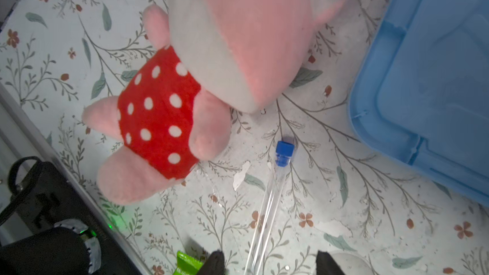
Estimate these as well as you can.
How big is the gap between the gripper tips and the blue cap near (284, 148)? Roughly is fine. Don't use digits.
ninety-four millimetres
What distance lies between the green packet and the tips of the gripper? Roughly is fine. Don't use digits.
one hundred thirty-five millimetres
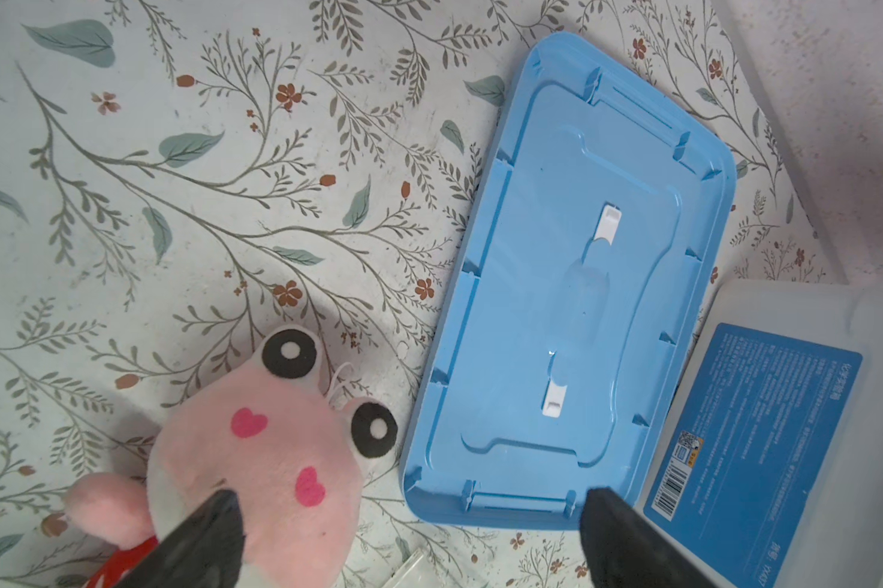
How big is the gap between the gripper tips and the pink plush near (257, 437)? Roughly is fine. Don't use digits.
one hundred twelve millimetres
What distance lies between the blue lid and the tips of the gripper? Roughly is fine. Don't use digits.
two hundred sixty-seven millimetres
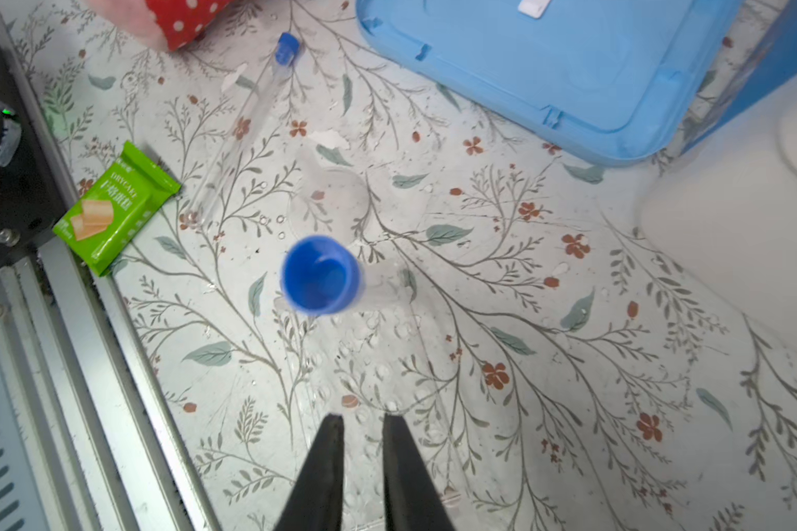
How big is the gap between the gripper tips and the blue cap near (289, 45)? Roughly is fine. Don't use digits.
two hundred sixty-nine millimetres
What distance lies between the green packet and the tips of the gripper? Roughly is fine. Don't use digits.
two hundred forty-four millimetres
